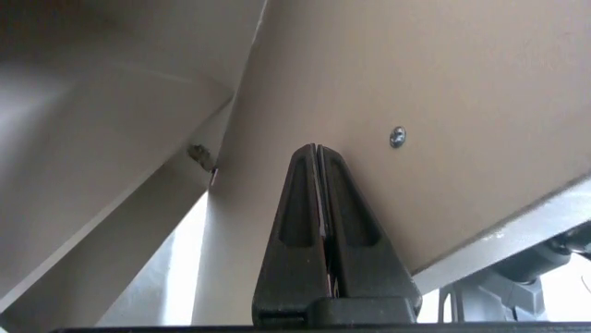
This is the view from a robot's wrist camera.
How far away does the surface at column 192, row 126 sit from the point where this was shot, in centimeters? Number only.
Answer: 36.0
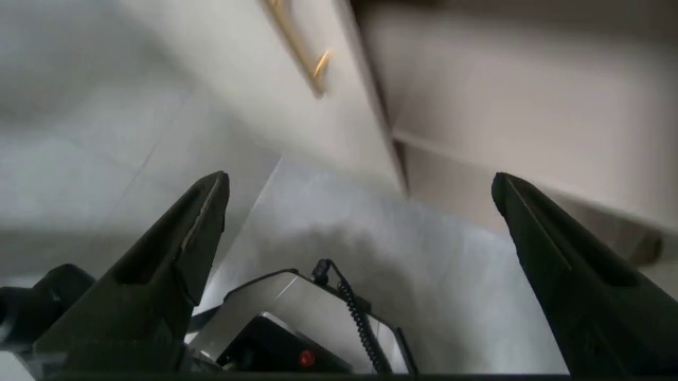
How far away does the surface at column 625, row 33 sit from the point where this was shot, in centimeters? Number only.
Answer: 44.0
